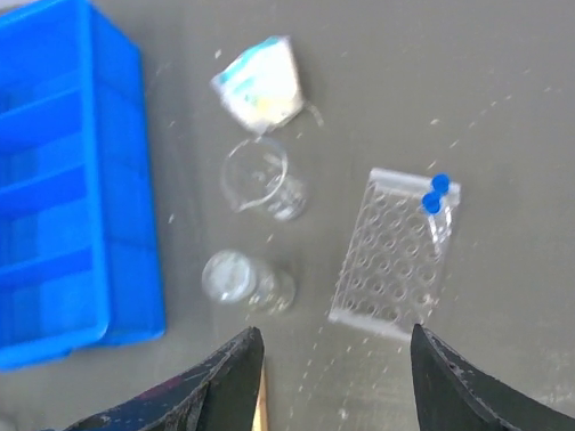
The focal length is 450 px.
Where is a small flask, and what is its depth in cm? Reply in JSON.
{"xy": [235, 278], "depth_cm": 33.2}
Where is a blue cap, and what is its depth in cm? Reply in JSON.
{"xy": [440, 181], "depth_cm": 31.0}
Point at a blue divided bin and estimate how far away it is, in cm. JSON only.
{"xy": [72, 275], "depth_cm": 46.9}
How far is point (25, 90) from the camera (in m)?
0.520
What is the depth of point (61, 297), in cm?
46.8
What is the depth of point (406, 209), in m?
0.393
